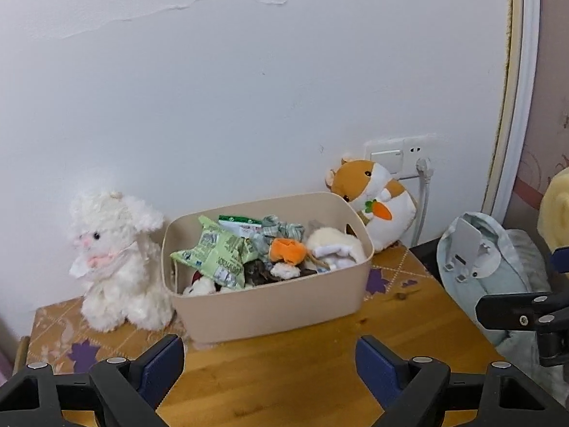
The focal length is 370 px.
[request] If a crop mistakenly cut the orange hamster plush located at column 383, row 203 out of the photo, which half was kept, right or left?
A: right B: left
[reply] B: left
[request] If the orange hamster plush were shoved to the right across the picture, would it head toward the middle or the edge?
A: the edge B: the middle
[reply] A: the edge
